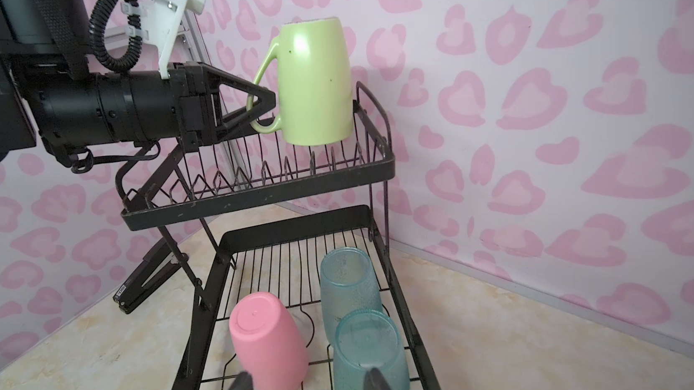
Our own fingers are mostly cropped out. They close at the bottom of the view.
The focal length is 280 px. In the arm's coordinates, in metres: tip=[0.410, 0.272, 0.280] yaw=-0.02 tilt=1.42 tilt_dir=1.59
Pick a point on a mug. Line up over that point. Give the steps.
Mug: at (308, 46)
Spot straight below the gripper: below the image
Offset right in the image ≈ 0.020 m
Offset up in the image ≈ 0.256 m
Image right, in the arm's axes = (cos(yaw), sin(yaw)) = (cos(-0.02), sin(-0.02)) = (1.000, -0.020)
Image up, in the arm's axes = (-sin(yaw), cos(yaw)) = (0.020, 1.000)
Move = offset right · image right + offset up · image up = 0.020 · (1.000, -0.020) + 0.256 · (0.020, 1.000) = (0.025, 0.256) m
Target = tip + move = (0.410, 0.272) + (0.025, 0.256) = (0.435, 0.528) m
Distance to move = √(0.025² + 0.256²) = 0.257 m
Lined up before the move (within 0.02 m)? 0.257 ≥ 0.02, so no
